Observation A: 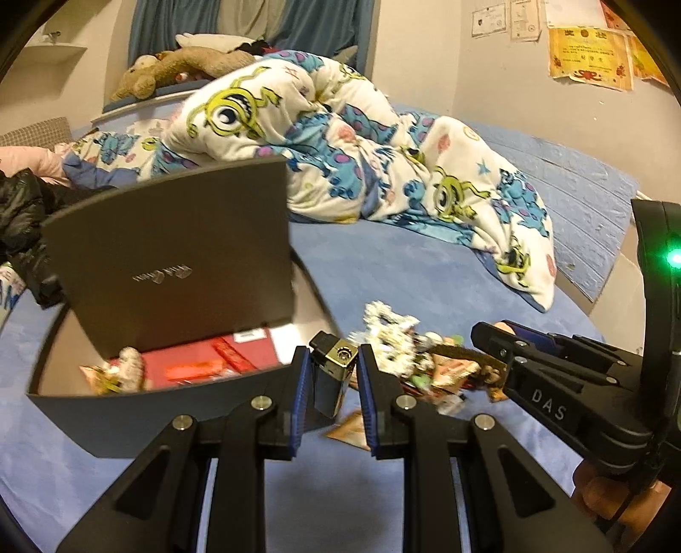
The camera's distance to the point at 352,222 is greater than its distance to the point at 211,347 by 39.6 centimeters.
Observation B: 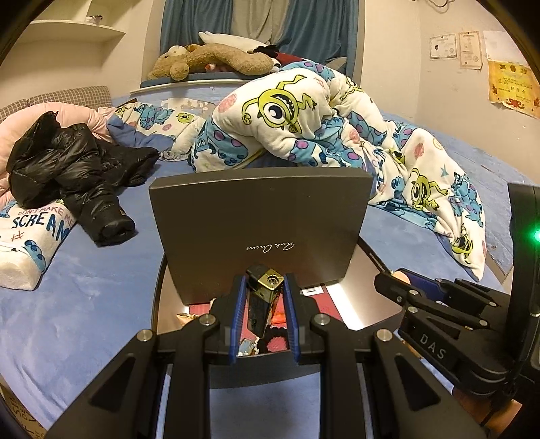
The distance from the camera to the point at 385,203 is 70.1 centimeters.
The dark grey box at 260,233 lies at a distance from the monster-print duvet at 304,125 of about 47.1 centimeters.
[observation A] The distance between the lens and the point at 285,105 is 51.7 centimeters.
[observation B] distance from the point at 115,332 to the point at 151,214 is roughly 39.2 centimeters
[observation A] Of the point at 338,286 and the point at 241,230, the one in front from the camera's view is the point at 241,230.
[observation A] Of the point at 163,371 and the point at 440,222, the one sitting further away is the point at 440,222.
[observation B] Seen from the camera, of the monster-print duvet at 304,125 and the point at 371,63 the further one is the point at 371,63.
